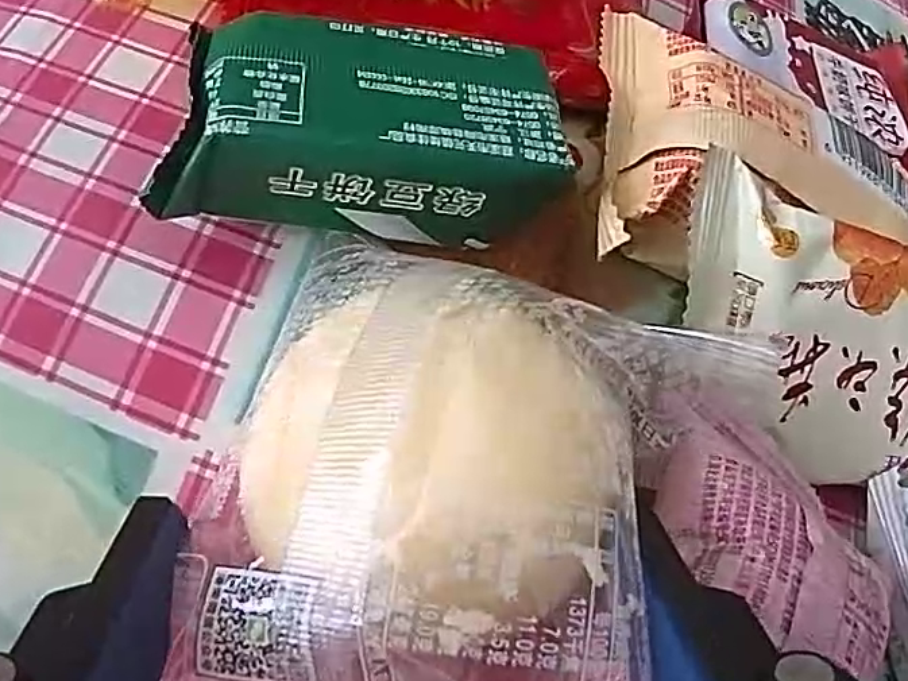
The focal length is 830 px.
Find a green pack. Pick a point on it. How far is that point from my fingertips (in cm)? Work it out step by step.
Where the fingertips would meet: pixel (384, 518), depth ≈ 13.1 cm
Green pack: pixel (400, 132), depth ≈ 14.8 cm
Forward = object depth - fingertip depth = 14.8 - 13.1 = 1.7 cm
Right of the fingertips ≈ 0.3 cm
Down from the fingertips ≈ -6.6 cm
Total distance = √(forward² + right² + down²) = √(1.7² + 0.3² + (-6.6)²) = 6.8 cm
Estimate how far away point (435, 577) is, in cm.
9.4
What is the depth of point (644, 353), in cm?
12.7
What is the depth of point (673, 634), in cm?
8.3
